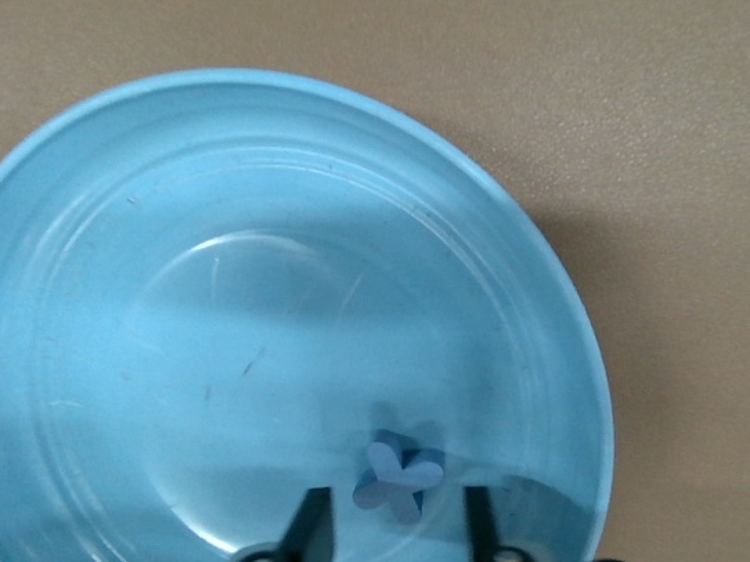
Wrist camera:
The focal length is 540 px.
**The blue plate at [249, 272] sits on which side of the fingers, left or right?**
Left.

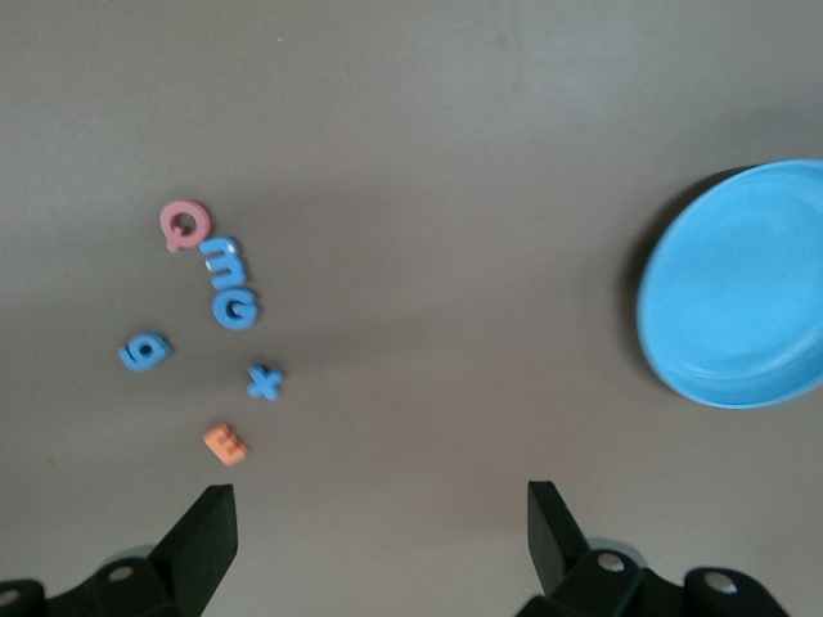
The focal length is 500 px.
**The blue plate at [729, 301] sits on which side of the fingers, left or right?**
Right.

